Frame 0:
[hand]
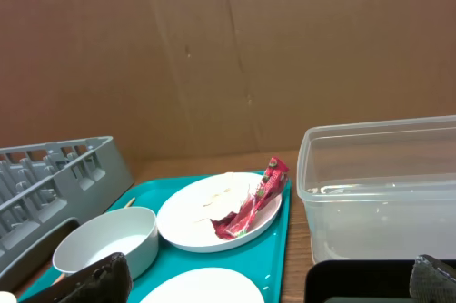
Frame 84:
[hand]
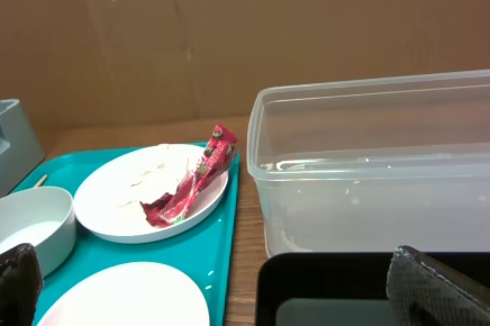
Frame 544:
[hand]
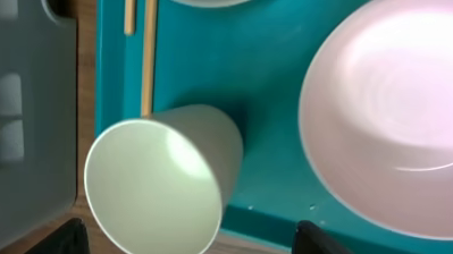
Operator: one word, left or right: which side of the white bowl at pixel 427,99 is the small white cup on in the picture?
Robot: left
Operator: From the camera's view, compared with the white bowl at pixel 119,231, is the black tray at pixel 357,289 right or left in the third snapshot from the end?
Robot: right
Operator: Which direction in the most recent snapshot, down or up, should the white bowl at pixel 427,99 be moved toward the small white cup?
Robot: down
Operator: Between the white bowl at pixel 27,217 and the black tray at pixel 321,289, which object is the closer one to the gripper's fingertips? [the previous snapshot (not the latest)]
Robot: black tray
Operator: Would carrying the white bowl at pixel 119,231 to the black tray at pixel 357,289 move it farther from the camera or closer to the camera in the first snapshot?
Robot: closer
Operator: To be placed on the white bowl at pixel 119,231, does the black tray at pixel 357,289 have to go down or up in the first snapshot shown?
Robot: up
